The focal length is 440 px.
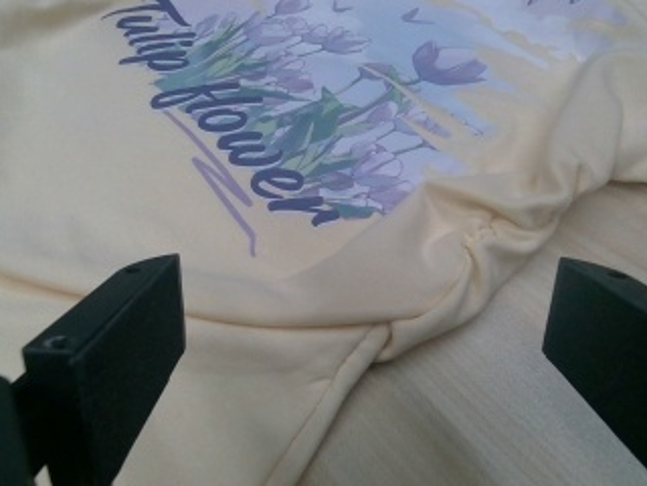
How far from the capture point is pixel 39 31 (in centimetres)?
24.4

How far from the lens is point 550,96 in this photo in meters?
0.197

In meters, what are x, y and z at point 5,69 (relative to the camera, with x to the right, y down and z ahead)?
(-0.164, -0.089, 0.224)

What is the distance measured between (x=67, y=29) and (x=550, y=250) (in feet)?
0.884

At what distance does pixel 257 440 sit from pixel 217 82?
0.537ft

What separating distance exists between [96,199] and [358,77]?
5.04 inches

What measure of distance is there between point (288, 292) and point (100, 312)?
81 mm

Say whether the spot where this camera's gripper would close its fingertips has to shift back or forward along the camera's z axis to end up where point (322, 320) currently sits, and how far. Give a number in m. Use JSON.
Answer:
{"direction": "forward", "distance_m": 0.025}

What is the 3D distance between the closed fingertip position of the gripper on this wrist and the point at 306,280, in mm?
37

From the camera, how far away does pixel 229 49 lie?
0.225m

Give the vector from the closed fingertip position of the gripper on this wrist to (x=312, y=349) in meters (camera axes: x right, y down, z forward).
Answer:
(-0.011, 0.026, 0.020)

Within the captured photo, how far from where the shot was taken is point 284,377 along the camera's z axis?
12.9 centimetres

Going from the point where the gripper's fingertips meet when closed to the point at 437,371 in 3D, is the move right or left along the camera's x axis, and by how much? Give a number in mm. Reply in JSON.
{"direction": "right", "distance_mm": 26}

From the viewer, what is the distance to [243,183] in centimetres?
17.4

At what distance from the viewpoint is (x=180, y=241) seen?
0.520 ft

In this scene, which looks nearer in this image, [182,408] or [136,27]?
[182,408]

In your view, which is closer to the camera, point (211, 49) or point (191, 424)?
point (191, 424)

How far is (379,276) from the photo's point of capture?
148 mm

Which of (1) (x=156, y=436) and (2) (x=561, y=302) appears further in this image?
(1) (x=156, y=436)

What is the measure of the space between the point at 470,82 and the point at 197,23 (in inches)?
5.91

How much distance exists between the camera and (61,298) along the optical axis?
147mm

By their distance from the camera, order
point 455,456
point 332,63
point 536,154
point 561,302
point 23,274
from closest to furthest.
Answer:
point 561,302 → point 455,456 → point 23,274 → point 536,154 → point 332,63

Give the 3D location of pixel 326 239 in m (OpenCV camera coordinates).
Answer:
(0.001, -0.001, 0.157)

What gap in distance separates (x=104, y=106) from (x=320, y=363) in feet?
0.525

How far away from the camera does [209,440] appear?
0.120 meters

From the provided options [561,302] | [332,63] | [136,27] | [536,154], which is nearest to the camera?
[561,302]

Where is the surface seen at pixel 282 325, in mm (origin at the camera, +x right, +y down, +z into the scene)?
(-13, 26, 138)
